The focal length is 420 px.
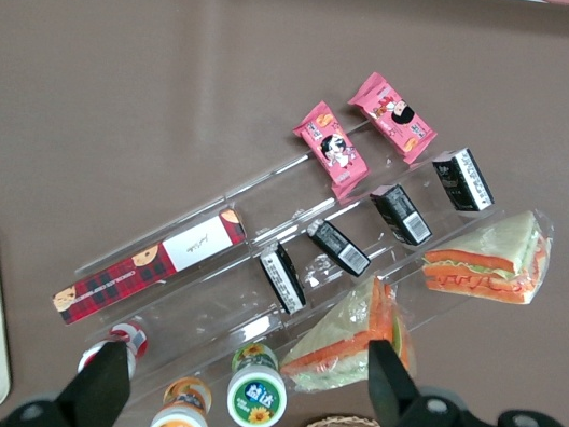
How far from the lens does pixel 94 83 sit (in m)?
0.582

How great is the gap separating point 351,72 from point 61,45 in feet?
1.378

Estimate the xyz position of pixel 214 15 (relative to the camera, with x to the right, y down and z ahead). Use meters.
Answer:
(-0.101, -0.288, 0.593)

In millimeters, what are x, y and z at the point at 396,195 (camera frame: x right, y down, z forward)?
(129, -21, 481)

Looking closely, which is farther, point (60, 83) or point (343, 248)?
point (60, 83)

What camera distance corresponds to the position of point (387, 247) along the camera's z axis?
0.622m

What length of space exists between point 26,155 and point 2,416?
374 millimetres

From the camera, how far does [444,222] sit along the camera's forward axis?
621mm

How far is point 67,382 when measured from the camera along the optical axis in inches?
23.43

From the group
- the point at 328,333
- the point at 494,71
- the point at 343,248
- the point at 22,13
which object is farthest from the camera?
the point at 494,71

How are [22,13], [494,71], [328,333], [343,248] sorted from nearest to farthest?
[328,333] → [343,248] → [22,13] → [494,71]

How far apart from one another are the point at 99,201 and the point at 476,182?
0.502 meters

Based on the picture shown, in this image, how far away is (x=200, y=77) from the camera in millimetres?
595

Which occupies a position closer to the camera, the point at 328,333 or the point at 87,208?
the point at 328,333

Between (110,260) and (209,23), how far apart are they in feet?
1.220

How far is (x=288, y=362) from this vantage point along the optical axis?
0.463 meters

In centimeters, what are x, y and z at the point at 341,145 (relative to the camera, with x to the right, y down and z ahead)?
(7.5, -9.1, 55.0)

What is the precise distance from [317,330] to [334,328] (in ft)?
0.107

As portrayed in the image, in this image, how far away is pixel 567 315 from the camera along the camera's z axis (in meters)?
0.661

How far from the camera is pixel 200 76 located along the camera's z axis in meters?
0.595

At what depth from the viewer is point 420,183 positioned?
62.1cm

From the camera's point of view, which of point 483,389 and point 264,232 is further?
point 483,389

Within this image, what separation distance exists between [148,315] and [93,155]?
0.791 ft
